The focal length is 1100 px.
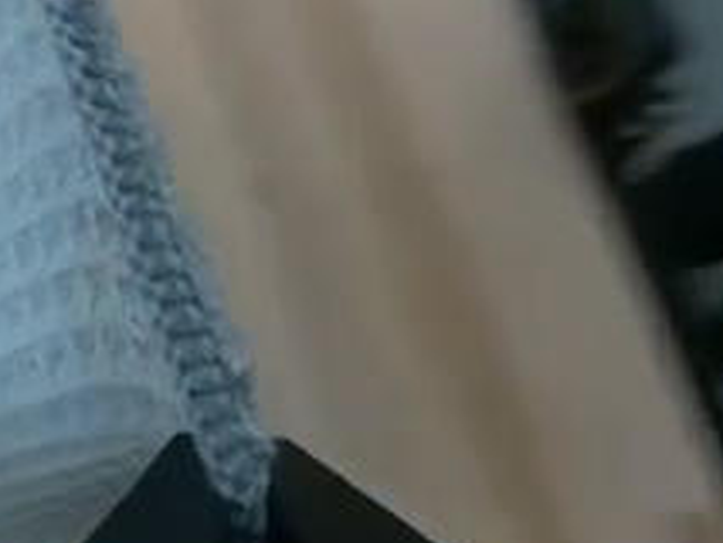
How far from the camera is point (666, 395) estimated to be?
460 mm

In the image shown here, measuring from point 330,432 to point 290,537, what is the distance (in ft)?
1.09

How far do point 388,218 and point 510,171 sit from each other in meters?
0.06

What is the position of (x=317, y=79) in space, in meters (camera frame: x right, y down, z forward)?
(-0.020, -0.078, 0.456)

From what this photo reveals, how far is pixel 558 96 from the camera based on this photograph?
1.581ft

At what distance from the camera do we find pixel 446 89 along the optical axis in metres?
0.47

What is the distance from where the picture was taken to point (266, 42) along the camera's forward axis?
45.4cm

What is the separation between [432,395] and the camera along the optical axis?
43.0 centimetres

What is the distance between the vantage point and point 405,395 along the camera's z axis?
1.401 feet

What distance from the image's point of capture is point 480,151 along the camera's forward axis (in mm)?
468

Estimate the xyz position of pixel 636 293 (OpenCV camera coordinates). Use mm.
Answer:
(106, 9, 469)

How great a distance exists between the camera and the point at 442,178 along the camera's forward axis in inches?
18.08

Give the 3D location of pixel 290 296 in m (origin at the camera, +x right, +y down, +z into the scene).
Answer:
(-0.029, 0.010, 0.425)

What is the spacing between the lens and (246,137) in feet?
1.44
